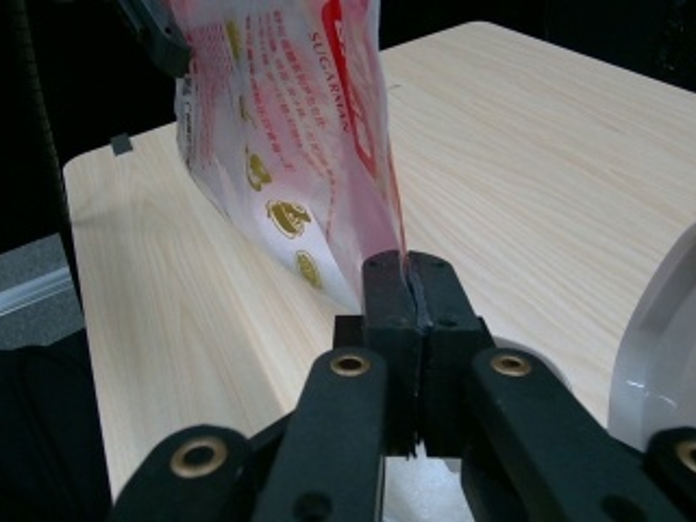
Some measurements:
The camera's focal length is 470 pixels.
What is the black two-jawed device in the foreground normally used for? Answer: Gripping and holding objects.
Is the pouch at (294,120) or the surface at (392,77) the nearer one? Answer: pouch at (294,120)
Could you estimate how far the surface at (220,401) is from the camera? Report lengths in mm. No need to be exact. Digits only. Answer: 287
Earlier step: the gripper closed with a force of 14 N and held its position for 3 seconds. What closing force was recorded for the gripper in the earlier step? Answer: The recorded closing force was 14 N.
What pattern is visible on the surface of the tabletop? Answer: The tabletop has a light wood-grain pattern.
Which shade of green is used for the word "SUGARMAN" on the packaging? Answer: It is red, not green.
